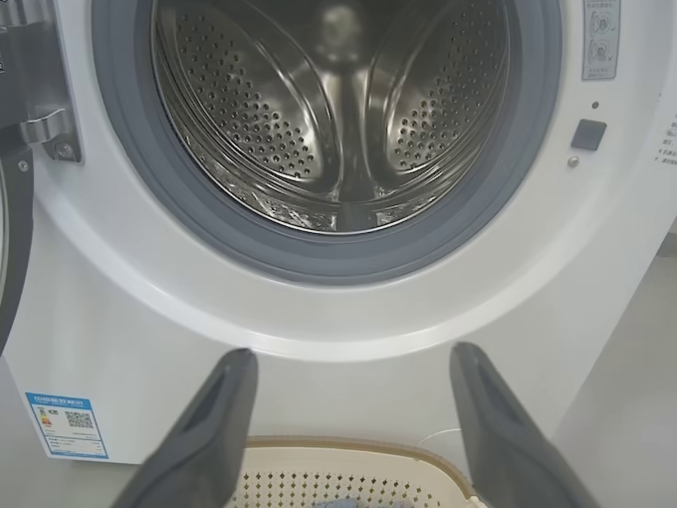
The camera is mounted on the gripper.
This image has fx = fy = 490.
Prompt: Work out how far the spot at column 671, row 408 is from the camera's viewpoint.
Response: Depth: 75.3 centimetres.

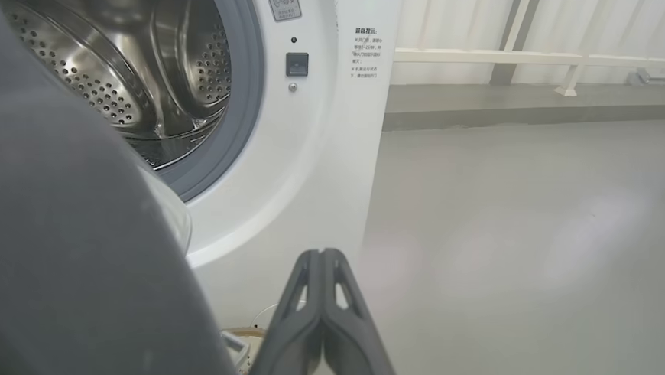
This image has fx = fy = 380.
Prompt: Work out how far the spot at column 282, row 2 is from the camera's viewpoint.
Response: Depth: 31.5 centimetres.

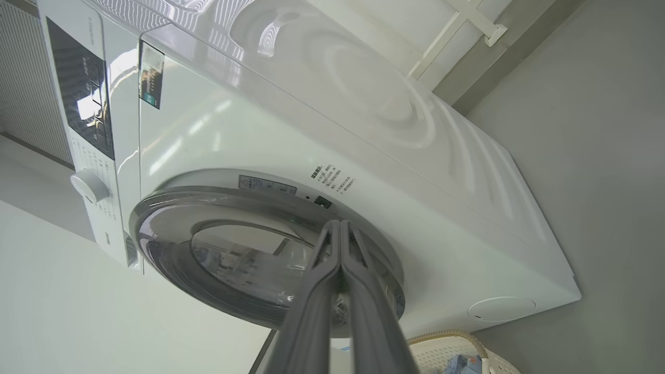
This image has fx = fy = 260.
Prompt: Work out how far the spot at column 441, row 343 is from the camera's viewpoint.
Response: Depth: 48.9 centimetres.

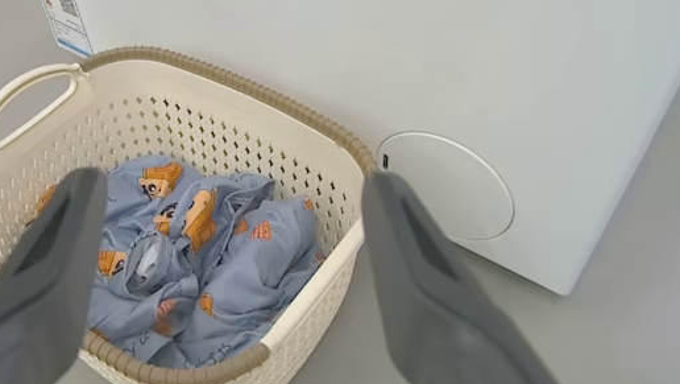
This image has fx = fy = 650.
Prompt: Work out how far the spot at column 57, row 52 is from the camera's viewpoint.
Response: Depth: 71.6 centimetres.

